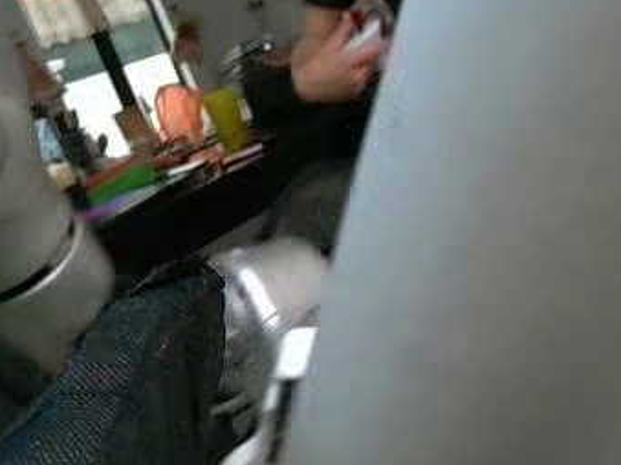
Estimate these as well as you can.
Please give distance of the spot at pixel 22,224 from the spot at pixel 61,224. Use inches. Digits only.

1

Please give distance of the spot at pixel 77,270 from the spot at pixel 305,414. Use inches. Digits only.

12

Please give distance of the spot at pixel 6,273 from the spot at pixel 215,350. Use inches. Digits only.

10

At what distance from the camera does the spot at pixel 61,224 appear? Use inches. Digits only.

14

From where this photo was taken, how far away is the spot at pixel 215,350? Use inches. Digits only.

4

Give the depth of the spot at pixel 22,224 relative to the camera. Use inches. Digits only.

13

